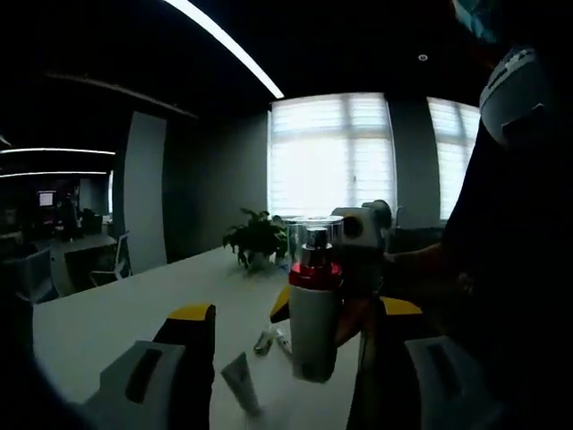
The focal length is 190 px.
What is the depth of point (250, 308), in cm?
66.6
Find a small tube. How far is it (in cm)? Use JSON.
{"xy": [235, 374], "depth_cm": 19.8}
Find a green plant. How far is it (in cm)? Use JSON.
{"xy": [261, 236], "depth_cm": 109.1}
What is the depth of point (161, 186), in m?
2.650
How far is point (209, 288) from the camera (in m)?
0.803
